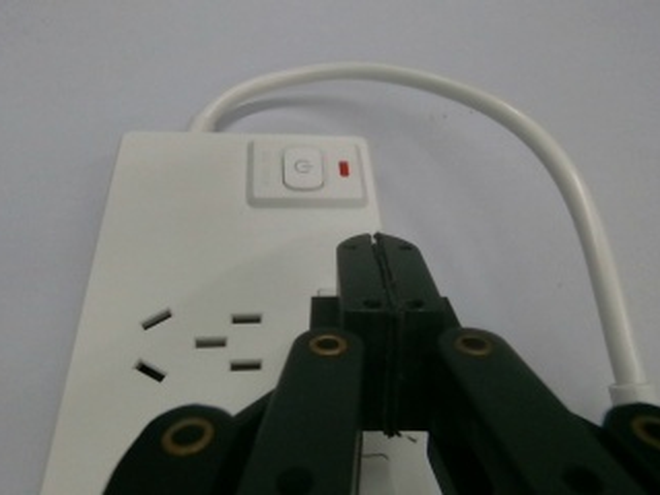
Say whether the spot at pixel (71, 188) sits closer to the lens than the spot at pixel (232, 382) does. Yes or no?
no
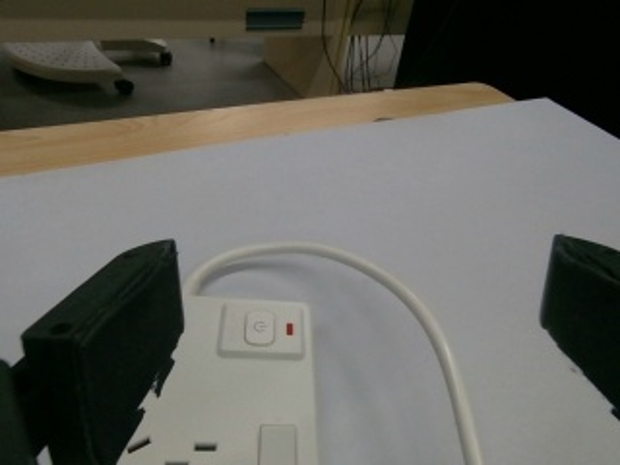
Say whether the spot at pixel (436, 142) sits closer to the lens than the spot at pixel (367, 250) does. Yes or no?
no
